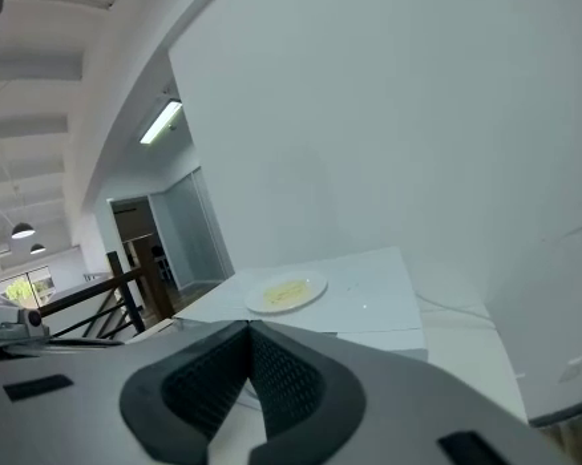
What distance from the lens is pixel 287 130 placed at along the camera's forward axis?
568 millimetres

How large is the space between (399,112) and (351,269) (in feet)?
1.288

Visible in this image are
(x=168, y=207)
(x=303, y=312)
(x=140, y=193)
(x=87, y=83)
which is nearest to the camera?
(x=303, y=312)

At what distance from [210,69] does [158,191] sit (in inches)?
162.79

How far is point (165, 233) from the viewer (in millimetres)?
3976

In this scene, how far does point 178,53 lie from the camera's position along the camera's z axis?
645 mm

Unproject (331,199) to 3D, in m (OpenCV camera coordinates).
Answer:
(0.117, -0.092, 0.574)

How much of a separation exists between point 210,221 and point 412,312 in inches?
147.30

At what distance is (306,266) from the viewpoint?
0.511 metres

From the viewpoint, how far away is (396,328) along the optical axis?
20.3 cm

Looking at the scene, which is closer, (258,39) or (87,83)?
(258,39)

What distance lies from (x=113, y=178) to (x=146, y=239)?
9.396 ft

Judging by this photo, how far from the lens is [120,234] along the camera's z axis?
10.609 feet

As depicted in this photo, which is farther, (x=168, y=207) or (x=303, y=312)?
(x=168, y=207)

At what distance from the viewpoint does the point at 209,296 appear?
17.50 inches

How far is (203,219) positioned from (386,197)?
368.3 centimetres

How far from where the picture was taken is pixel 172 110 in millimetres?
2198

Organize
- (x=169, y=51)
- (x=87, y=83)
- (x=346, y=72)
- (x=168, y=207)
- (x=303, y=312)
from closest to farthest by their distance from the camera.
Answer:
(x=303, y=312) < (x=346, y=72) < (x=169, y=51) < (x=87, y=83) < (x=168, y=207)

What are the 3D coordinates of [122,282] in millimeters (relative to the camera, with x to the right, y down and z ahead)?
(-1374, 440, 1285)

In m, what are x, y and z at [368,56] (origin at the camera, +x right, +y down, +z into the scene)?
(0.221, -0.444, 0.412)

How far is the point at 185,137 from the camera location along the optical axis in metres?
2.979

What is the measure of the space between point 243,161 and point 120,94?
1183mm

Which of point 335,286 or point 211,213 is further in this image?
point 211,213
